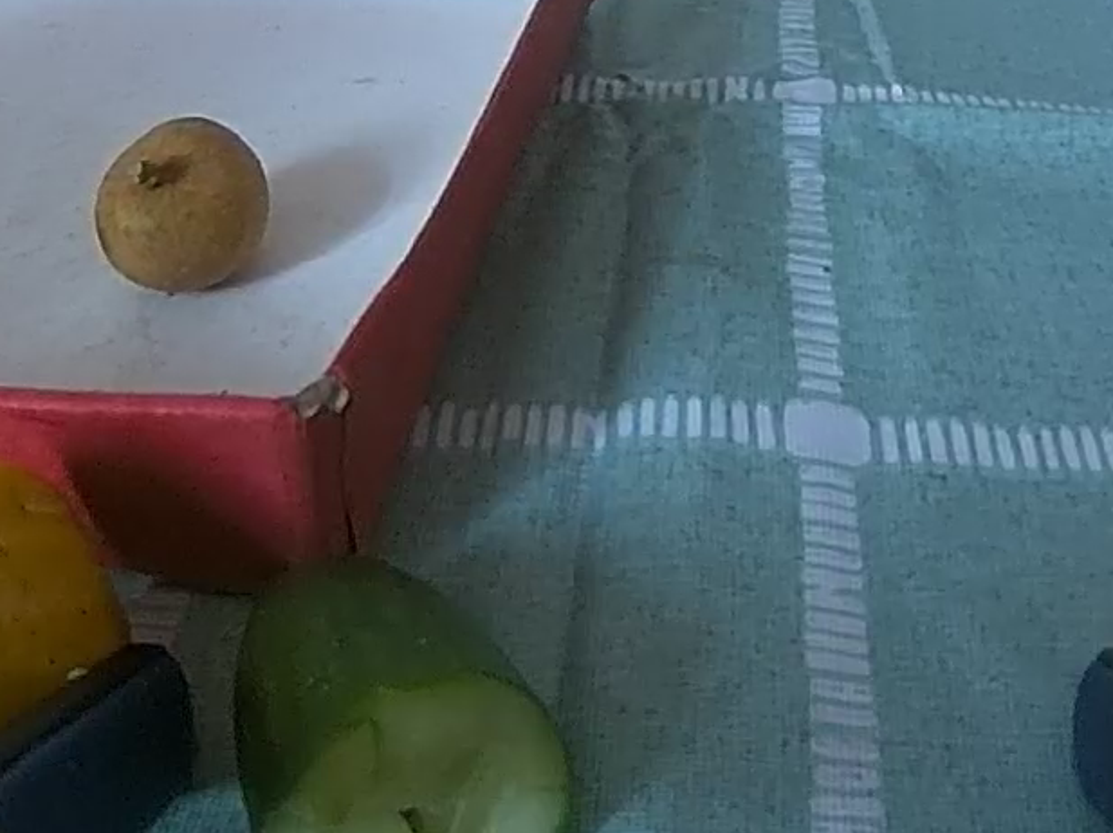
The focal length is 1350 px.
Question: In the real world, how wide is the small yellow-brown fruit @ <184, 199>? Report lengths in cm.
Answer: 3.0 cm

